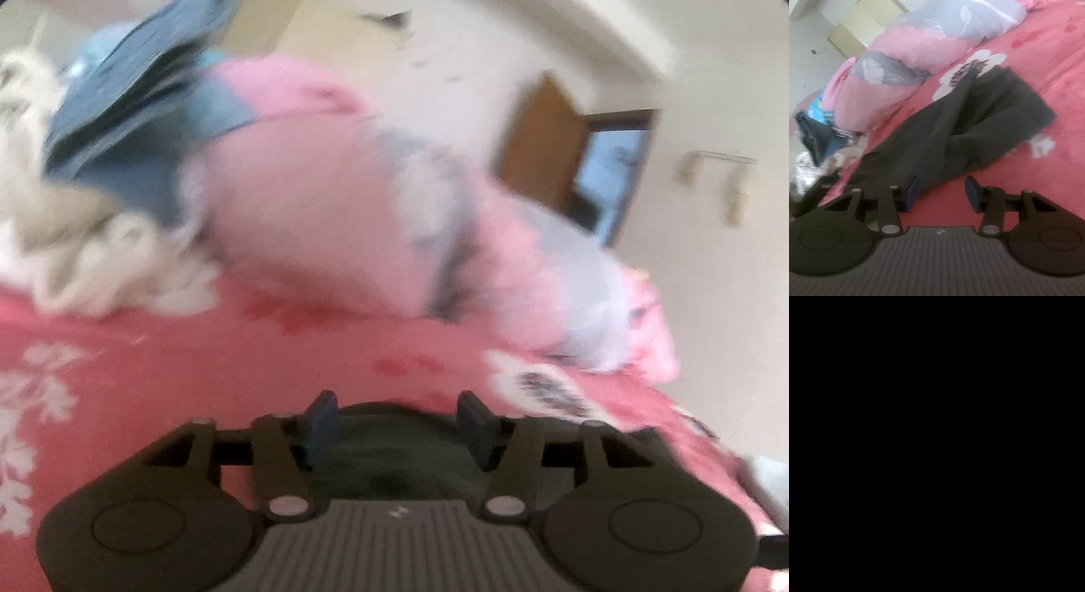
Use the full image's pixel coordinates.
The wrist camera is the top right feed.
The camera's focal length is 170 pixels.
Input: Report the depth value at the pink floral bedspread seen at (1074, 91). Answer in cm. Just the number.
Output: 16.1
Input: I'm checking: the point at (889, 100) further than 150 cm from the camera? Answer yes or no.
Output: no
Input: For this image, determine the depth of the rolled pink-grey quilt seen at (896, 68). Answer in cm. Just the number.
Output: 58.3
Input: How far apart, point to point, are the rolled pink-grey quilt seen at (896, 68) and the pink floral bedspread seen at (1074, 91), in cm? Just the number.
Output: 58.6
Input: If you measured from the camera, how much farther would the point at (819, 171) be than the point at (1048, 111), in cm? Just the number.
Output: 42.6
Input: Could you figure out which of the point at (902, 34) and the point at (956, 173) is farther away?
Output: point at (902, 34)
Input: Which has the larger distance to the camera, the point at (902, 85) or the point at (871, 7)?
Output: point at (871, 7)
Input: For the log: distance between the point at (889, 100) and the point at (1048, 111), in cm? Just the number.
Output: 57.2
